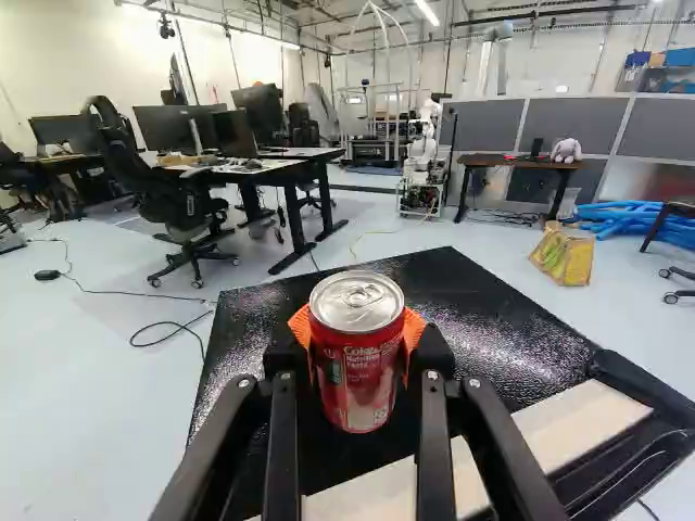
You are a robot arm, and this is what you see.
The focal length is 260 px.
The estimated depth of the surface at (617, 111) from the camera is 241 centimeters.
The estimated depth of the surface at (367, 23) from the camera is 578 centimeters.
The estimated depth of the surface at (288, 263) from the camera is 214 centimeters.
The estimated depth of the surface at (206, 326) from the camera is 151 centimeters.
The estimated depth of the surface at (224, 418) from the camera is 11 centimeters.
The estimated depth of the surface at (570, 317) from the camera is 150 centimeters.
